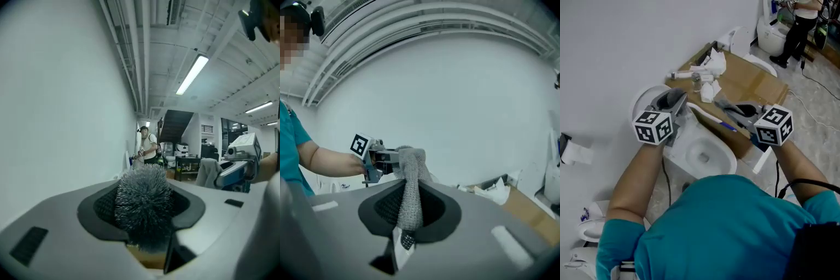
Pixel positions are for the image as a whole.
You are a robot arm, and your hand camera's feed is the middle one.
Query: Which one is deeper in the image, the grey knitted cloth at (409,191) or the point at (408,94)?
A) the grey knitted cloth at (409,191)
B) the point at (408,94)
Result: B
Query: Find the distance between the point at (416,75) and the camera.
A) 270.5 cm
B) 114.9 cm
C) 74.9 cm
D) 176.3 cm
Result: C
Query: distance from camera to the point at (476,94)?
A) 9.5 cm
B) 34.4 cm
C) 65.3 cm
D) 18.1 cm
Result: C
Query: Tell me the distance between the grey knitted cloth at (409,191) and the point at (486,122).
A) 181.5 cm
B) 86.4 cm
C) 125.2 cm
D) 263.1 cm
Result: B
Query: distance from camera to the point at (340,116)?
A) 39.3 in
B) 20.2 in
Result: A
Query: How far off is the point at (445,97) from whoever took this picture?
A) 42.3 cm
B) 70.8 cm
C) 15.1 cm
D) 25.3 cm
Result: B
